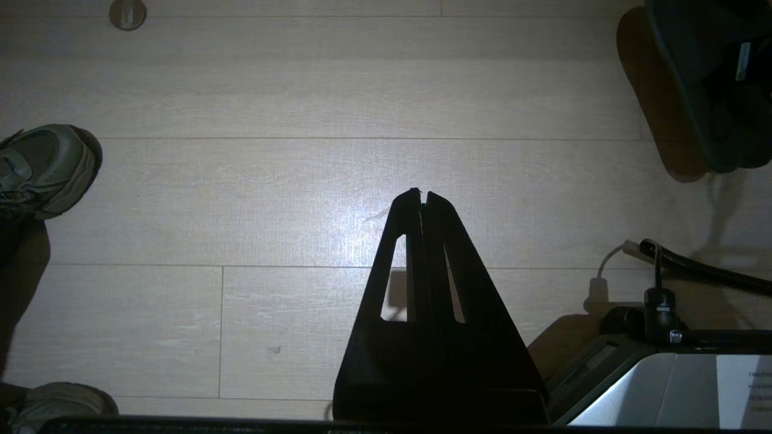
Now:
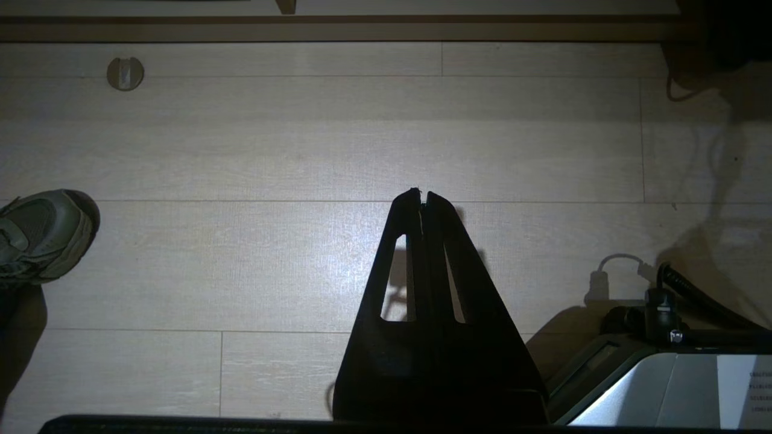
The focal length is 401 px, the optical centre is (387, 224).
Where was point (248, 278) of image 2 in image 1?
[249, 213]
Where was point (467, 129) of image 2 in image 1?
[465, 69]
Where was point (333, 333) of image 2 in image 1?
[333, 267]
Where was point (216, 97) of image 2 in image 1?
[218, 37]
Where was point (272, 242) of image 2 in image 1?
[273, 178]
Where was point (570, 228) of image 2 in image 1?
[568, 164]
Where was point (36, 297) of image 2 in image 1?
[39, 233]
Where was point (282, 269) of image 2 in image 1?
[283, 204]
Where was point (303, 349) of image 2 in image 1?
[303, 283]
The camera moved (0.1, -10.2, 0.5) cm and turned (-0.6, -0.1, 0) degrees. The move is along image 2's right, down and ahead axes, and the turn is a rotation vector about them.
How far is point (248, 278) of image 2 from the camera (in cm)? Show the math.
Same point in image 1: (249, 213)
Lens distortion: small
Without the rotation = (249, 213) rotated by (0.6, 0.1, 0) degrees = (250, 209)
Parallax in y = 209 − 278 = -69 px
Pixels from centre = 209 − 224 = -15 px
Depth = (focal length × move down − pixels from centre × move ahead) ÷ parallax = (401 × (-10.2) − (-15) × 0.5) ÷ (-69) = (-4090.2 − (-7.5)) ÷ (-69) = -4082.7 ÷ (-69) = 59.2 cm
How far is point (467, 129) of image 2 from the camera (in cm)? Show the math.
Same point in image 1: (465, 69)
Lens distortion: small
Without the rotation = (465, 69) rotated by (0.6, 0.1, 0) degrees = (466, 64)
Parallax in y = 64 − 129 = -65 px
Pixels from centre = 64 − 224 = -160 px
Depth = (focal length × move down − pixels from centre × move ahead) ÷ parallax = (401 × (-10.2) − (-160) × 0.5) ÷ (-65) = (-4090.2 − (-80)) ÷ (-65) = -4010.2 ÷ (-65) = 61.7 cm
